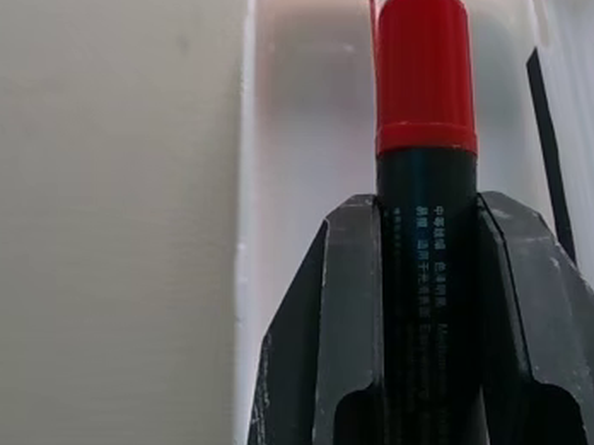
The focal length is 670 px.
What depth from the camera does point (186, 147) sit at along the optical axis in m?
0.200

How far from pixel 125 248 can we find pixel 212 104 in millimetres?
50

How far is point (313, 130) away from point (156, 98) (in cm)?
4.8

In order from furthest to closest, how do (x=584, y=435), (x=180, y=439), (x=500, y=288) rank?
(x=180, y=439) → (x=500, y=288) → (x=584, y=435)

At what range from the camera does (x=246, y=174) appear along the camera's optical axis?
19.3cm

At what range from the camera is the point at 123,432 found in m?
0.172

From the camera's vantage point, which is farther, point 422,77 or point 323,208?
point 323,208

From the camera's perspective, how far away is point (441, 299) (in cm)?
10.5

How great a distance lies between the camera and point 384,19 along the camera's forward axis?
0.122m

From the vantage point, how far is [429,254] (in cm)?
10.7

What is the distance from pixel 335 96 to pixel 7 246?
0.099 metres

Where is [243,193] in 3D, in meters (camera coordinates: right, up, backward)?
(-0.015, 0.008, -0.191)

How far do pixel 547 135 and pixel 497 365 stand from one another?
0.114 m

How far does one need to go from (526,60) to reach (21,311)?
0.159 m

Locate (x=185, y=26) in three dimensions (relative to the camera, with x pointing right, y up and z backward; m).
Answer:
(-0.035, 0.062, -0.215)

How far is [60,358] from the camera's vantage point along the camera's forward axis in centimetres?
17.9

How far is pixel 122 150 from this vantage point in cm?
19.9

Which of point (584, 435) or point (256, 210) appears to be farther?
point (256, 210)

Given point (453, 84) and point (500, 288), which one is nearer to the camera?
point (500, 288)

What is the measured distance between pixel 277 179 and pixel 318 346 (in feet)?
0.364

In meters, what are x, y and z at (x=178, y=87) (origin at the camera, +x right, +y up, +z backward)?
(-0.036, 0.041, -0.207)

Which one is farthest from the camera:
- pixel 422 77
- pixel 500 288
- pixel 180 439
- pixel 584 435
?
pixel 180 439

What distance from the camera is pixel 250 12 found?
204mm
